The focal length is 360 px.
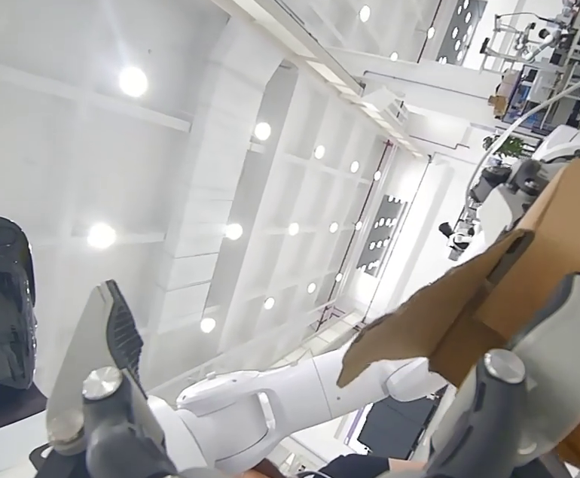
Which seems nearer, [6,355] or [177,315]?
[6,355]

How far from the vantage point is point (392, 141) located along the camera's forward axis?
6550mm

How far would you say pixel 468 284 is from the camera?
0.411 feet

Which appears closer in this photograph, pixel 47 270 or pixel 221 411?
pixel 221 411

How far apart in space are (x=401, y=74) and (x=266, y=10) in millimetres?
1976

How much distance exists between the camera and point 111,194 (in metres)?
3.860

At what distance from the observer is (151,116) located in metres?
3.870

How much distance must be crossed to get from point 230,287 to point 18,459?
487.5 centimetres

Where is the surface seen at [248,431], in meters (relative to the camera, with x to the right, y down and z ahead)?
(-0.060, 0.257, 0.461)

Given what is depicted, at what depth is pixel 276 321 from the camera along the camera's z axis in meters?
6.175

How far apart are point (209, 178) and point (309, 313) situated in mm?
3438

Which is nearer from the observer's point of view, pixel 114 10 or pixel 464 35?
pixel 114 10

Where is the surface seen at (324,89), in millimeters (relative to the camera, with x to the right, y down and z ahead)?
(438, -2076, 5095)

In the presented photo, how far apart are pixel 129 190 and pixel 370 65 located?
11.304 feet

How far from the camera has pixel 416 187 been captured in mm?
6085

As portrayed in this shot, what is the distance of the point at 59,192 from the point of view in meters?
3.536

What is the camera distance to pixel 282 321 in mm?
6259

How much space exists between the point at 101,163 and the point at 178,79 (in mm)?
1205

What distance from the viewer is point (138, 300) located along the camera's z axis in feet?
14.318

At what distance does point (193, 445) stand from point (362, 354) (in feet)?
1.043

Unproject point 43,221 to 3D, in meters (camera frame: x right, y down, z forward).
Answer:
(-2.354, -0.152, 3.507)

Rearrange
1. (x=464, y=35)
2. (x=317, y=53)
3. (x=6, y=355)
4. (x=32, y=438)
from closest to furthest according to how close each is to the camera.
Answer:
(x=32, y=438) → (x=6, y=355) → (x=317, y=53) → (x=464, y=35)

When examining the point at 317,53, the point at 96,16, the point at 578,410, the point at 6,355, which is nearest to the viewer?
the point at 578,410
